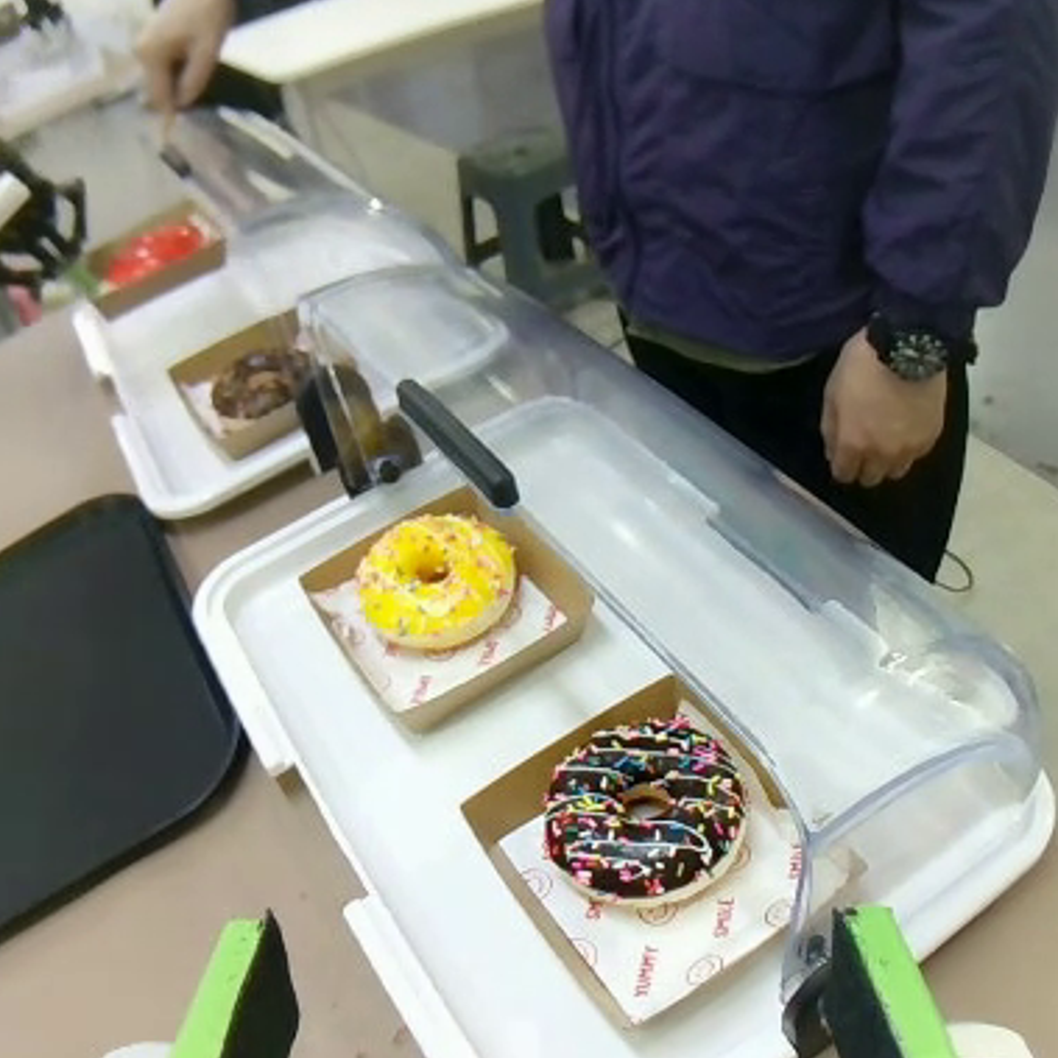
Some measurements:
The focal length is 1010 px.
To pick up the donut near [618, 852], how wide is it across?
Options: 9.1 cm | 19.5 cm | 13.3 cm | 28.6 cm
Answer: 9.1 cm
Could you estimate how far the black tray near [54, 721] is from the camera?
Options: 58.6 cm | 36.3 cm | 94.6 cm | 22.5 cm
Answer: 58.6 cm
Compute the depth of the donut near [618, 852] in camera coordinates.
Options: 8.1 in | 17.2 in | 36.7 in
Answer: 17.2 in
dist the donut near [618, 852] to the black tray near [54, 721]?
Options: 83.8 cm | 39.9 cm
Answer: 39.9 cm
